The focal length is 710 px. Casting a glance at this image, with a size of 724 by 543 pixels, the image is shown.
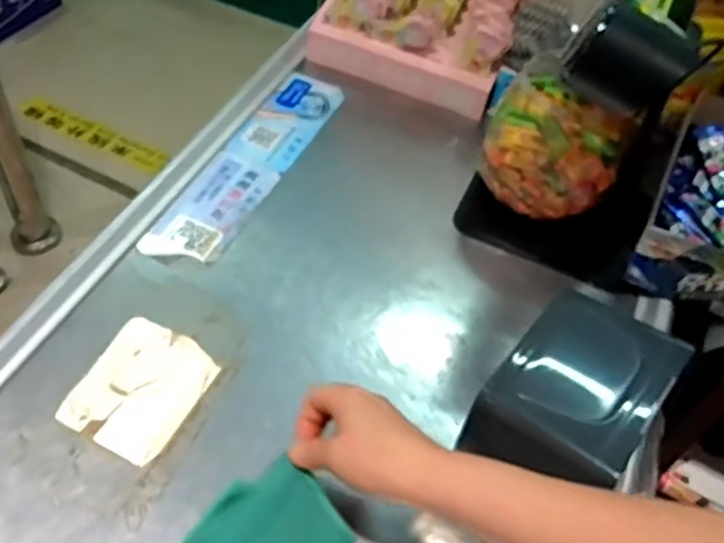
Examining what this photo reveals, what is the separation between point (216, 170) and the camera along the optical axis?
0.769 m

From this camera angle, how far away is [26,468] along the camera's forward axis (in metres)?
0.549

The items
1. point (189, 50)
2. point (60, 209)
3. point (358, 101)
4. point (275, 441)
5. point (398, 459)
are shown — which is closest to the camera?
point (398, 459)

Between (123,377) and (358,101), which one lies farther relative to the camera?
(358,101)

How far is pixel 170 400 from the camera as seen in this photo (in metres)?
0.599

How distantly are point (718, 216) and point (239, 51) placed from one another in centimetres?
162.7

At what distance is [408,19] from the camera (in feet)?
2.735

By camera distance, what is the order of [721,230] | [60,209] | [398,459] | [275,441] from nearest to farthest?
[398,459] < [275,441] < [721,230] < [60,209]

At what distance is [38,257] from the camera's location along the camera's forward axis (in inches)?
64.88

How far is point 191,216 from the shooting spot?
2.388 feet

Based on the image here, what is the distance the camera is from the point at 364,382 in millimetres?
635

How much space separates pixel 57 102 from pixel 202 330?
5.336ft

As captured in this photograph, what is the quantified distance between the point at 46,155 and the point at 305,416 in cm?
159.8

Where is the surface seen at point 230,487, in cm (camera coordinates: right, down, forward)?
(-10.4, 16.9, 55.9)

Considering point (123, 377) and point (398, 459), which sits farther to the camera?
point (123, 377)

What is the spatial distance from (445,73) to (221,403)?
48.3cm

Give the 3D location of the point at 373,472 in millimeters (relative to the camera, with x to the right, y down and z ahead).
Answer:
(6, 125, 453)

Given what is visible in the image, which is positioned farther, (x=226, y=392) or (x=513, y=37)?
(x=513, y=37)

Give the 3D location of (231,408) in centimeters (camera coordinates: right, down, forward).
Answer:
(-11.1, 11.5, 60.0)

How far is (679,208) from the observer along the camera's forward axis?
74.4 centimetres

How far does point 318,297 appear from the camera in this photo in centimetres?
68.8

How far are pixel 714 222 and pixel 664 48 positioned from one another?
0.855ft

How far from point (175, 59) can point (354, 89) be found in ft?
4.200
